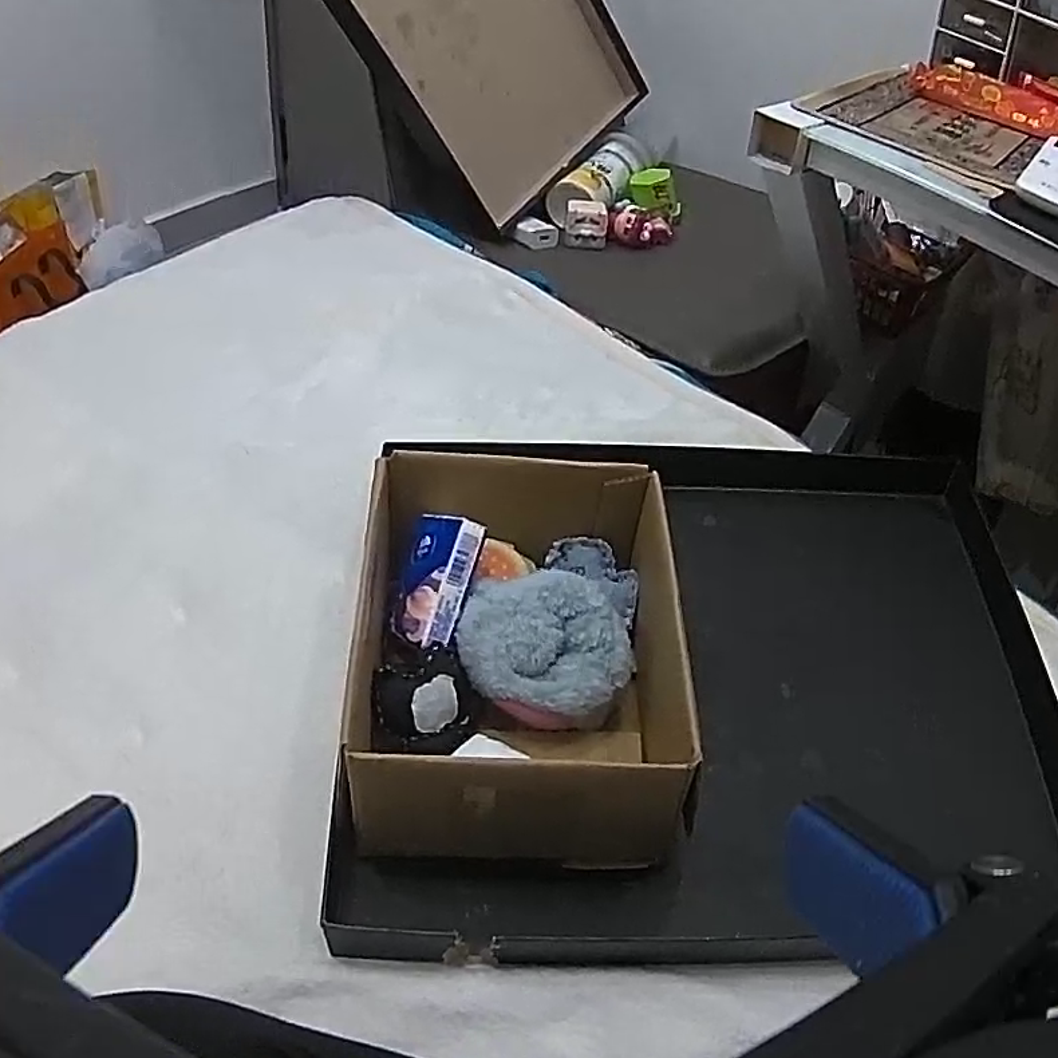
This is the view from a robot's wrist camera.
I'd like to know the width of the fluffy blue plush at <547, 643>. Measure in metres.
0.083 m.
The fluffy blue plush at <547, 643> is how far from the black tray at <867, 662> (metres)?
0.203 m.
For this image, determine the depth of the black tray at <867, 662>. Measure in metres.
0.531 m.
Is the cardboard box at <599, 800> farther from the camera than the fluffy blue plush at <547, 643>, or is it the other way around?
The fluffy blue plush.
